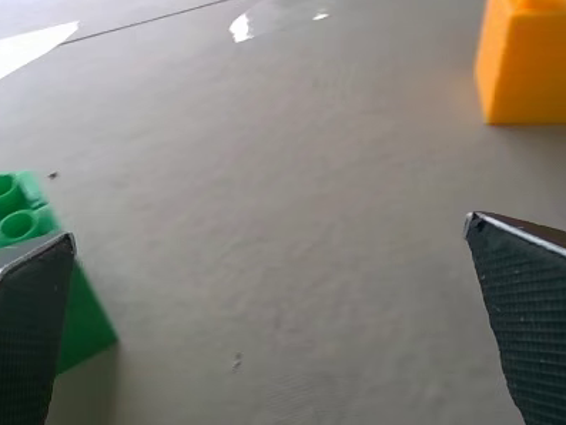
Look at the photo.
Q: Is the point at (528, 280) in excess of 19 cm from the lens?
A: no
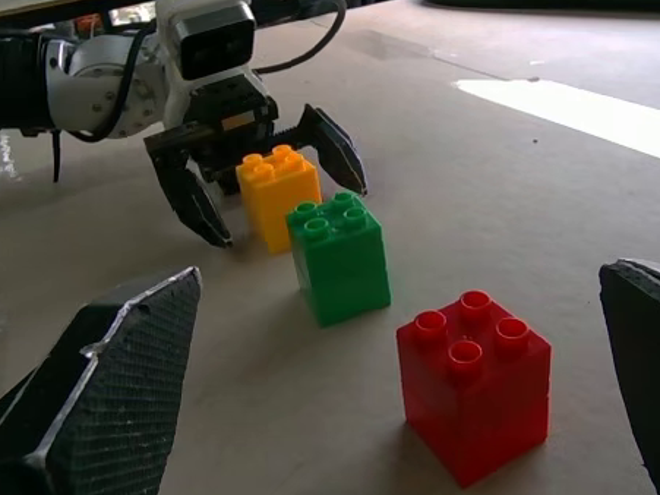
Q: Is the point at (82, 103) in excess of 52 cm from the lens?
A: no
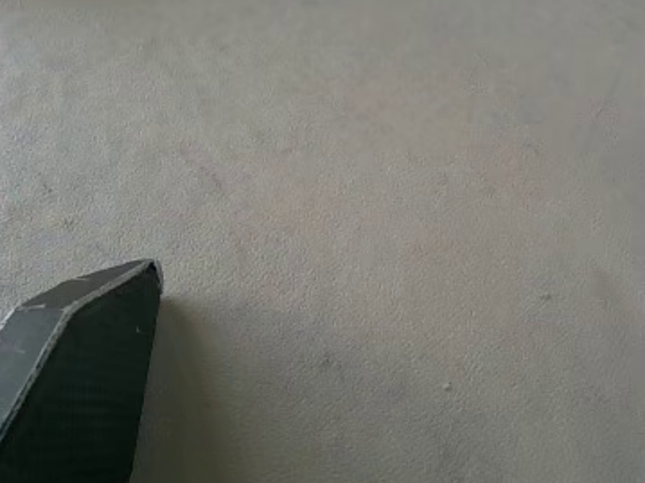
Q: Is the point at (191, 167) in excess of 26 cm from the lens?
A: no
